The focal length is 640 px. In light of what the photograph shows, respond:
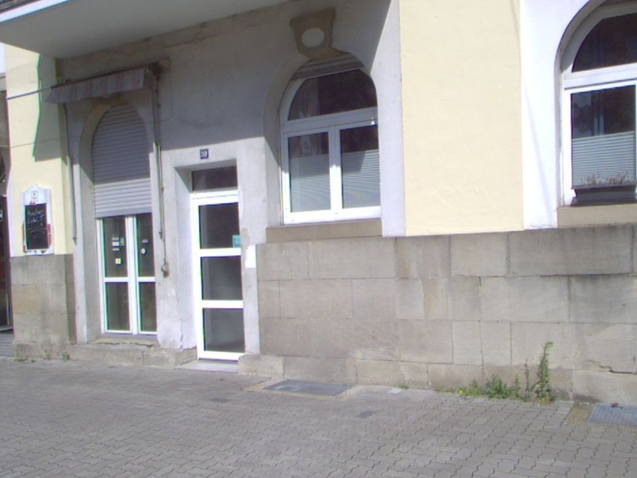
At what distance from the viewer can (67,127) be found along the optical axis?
9379 millimetres

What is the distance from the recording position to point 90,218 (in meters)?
9.43

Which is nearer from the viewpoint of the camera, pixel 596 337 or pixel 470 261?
pixel 596 337

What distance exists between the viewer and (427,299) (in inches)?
252

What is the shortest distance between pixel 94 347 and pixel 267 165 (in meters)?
3.63

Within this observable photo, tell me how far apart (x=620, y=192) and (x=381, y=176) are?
247 centimetres

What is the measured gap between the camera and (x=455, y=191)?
6.35 m

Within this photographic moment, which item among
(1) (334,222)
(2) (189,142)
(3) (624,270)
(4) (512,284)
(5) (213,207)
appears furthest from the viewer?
(5) (213,207)

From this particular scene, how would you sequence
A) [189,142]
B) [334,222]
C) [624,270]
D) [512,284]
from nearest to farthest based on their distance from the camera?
[624,270] < [512,284] < [334,222] < [189,142]

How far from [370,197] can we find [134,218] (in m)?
3.67

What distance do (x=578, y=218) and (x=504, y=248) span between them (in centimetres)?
71

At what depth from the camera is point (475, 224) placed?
6.27 meters

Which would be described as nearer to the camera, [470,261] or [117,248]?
[470,261]

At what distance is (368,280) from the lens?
6.75 m

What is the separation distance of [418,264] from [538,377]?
155cm

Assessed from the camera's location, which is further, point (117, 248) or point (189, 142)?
point (117, 248)

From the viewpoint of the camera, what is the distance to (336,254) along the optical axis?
695 cm

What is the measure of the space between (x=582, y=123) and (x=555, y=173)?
31.6 inches

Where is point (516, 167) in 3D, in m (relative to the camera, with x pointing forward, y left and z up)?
(6.04, -1.87, 0.65)

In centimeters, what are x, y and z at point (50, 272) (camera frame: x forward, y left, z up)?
(945, 386, -48)

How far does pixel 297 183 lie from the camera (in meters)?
7.99

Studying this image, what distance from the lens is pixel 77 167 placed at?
9.37 metres

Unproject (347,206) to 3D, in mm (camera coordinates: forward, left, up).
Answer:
(7538, -342, 358)
